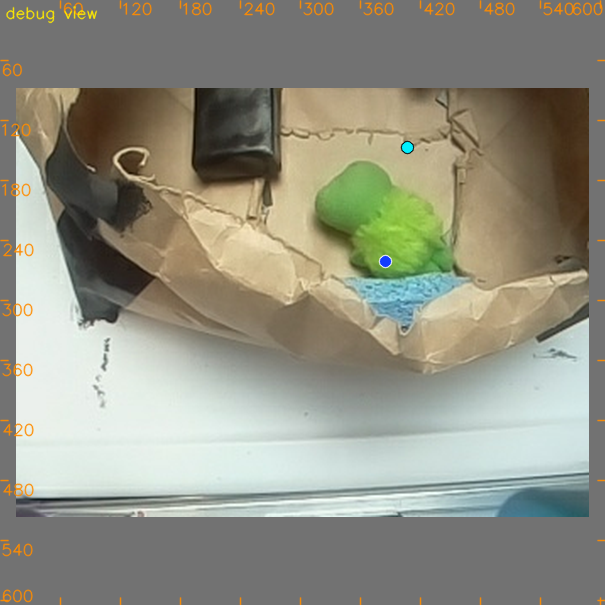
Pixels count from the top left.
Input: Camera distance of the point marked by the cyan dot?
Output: 0.312 metres
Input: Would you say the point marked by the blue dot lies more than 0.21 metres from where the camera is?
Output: Yes
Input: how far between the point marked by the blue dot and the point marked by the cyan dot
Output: 0.075 metres
